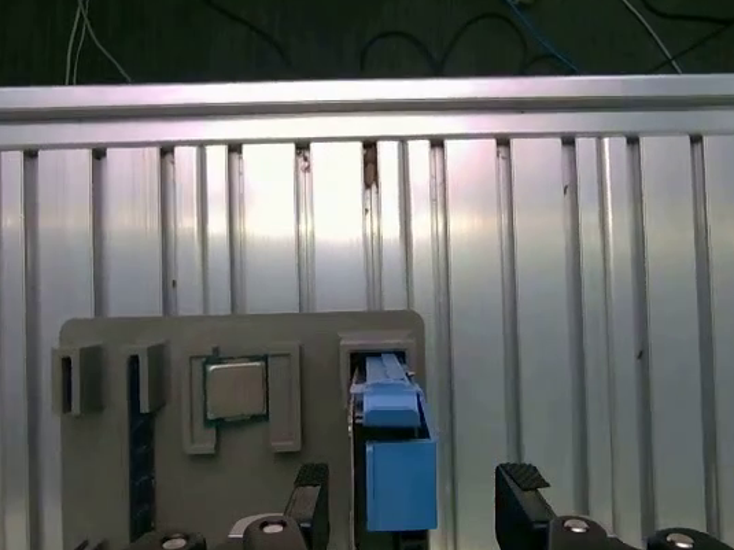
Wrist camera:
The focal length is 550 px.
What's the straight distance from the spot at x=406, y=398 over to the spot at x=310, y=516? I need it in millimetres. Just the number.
54
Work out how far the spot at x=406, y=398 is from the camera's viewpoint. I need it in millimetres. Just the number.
165
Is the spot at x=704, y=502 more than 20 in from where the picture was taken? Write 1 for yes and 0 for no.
0
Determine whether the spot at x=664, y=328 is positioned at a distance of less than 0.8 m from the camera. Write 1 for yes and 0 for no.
1
